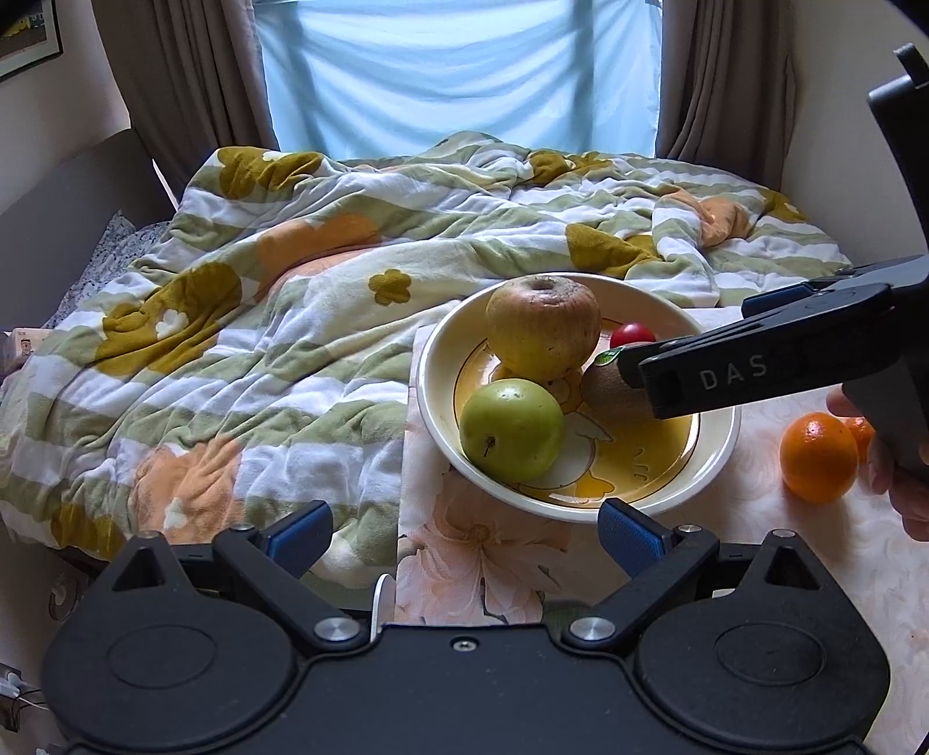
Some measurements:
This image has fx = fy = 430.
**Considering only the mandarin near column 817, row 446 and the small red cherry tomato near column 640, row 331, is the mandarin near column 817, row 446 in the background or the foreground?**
The foreground.

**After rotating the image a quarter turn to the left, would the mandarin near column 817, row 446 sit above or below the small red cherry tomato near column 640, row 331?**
Above.

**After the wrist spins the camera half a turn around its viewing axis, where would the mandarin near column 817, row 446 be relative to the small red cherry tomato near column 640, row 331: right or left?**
Left.

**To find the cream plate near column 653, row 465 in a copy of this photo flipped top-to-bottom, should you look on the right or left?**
Right.

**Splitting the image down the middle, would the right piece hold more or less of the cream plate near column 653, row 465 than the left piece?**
More.

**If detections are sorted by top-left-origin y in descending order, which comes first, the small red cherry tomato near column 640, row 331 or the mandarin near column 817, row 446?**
The mandarin.

